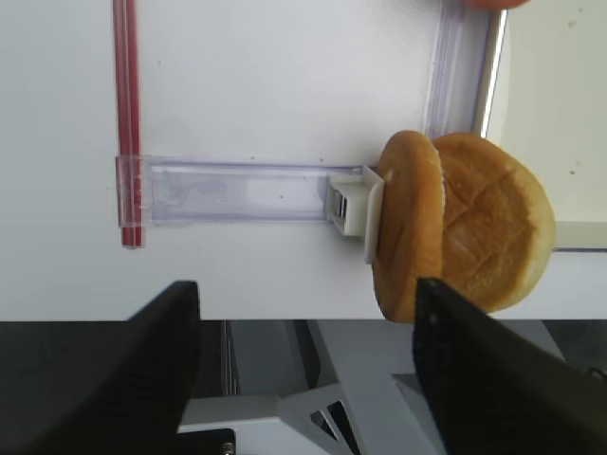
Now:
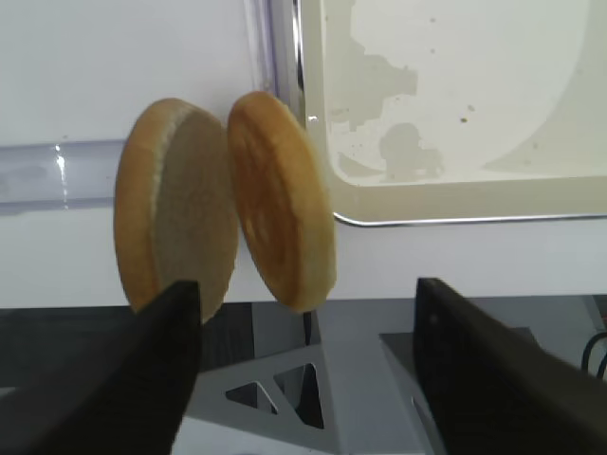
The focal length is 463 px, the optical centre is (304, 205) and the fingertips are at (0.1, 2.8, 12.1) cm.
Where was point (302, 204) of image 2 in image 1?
[539, 215]
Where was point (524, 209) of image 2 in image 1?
out of view
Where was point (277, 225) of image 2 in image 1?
[491, 236]
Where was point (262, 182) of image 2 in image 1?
[475, 201]
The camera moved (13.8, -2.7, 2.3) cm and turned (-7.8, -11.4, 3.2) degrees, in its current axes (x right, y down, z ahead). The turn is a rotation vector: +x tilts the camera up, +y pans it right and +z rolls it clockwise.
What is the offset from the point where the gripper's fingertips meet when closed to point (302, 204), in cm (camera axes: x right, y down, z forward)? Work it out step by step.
Match in image 1: (539, 215)
Lens distortion: small
Without the rotation = (539, 215) rotated by (7.8, 11.4, -3.2) degrees = (671, 131)
Disparity in x = 671 - 302 = 369 px
Pixels from centre = 671 - 304 = 367 px
Depth = (focal length · move right - pixels from centre · move ahead) / disparity = (463 · 13.8 - 367 · 2.3) / 369 = (6389.4 - 844.1) / 369 = 5545.3 / 369 = 15.0 cm
Right of the camera = (x - centre x) · depth / focal length = (302 - 304) · 15.0 / 463 = -0.1 cm
Down from the camera = (y - centre y) · depth / focal length = (204 - 205) · 15.0 / 463 = 0.0 cm
From the fingertips = (right, down, depth) - fingertips = (-0.1, 0.0, 15.0) - (0.1, 2.8, 12.1) = (-0.2, -2.8, 2.9) cm
Between the fingers? no
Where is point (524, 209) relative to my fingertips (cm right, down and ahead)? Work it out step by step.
Match in image 1: out of view, so can't triangulate
Estimated depth ≈ 21.4 cm
Right of the camera = (x - centre x) · depth / focal length = (524 - 304) · 21.4 / 463 = 10.2 cm
Down from the camera = (y - centre y) · depth / focal length = (209 - 205) · 21.4 / 463 = 0.2 cm
From the fingertips = (right, down, depth) - fingertips = (10.2, 0.2, 21.4) - (0.1, 2.8, 12.1) = (10.1, -2.6, 9.3) cm
Between the fingers? no
